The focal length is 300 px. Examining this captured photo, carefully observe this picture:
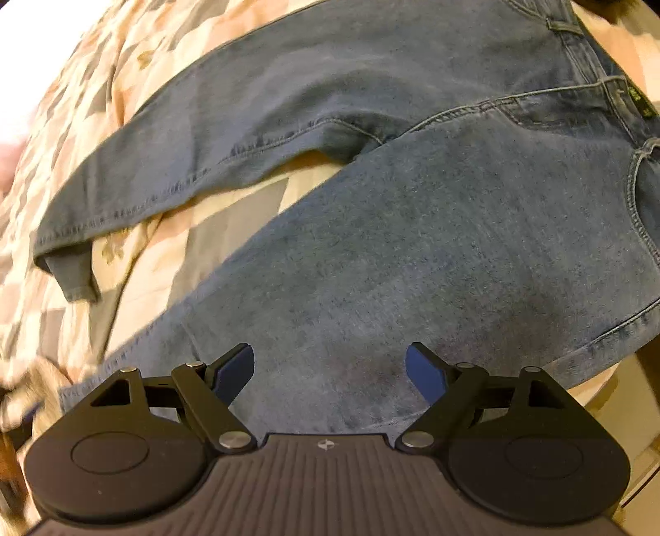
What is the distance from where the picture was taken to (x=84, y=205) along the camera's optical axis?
0.353 m

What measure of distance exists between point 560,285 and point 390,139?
0.544 ft

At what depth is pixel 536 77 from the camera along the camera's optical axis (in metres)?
0.181

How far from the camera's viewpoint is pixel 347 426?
22.2 centimetres

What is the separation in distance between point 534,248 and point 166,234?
370mm

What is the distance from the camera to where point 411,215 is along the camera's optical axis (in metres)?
0.210

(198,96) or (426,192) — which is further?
(198,96)

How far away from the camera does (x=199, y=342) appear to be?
27.2 cm

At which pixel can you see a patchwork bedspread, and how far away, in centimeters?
[136,256], 35.1 centimeters

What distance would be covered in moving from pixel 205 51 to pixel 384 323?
424 millimetres

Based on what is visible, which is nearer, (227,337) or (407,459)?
(407,459)

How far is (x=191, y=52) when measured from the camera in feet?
1.092

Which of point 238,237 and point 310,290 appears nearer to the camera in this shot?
point 310,290

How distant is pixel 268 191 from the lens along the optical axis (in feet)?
0.868

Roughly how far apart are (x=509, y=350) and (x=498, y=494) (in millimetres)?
176

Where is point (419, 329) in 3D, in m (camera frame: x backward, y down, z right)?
(-0.210, 0.033, 0.064)

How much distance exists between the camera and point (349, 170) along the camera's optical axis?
22.1cm

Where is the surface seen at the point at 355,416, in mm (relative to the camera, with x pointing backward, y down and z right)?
(-221, 102, 21)
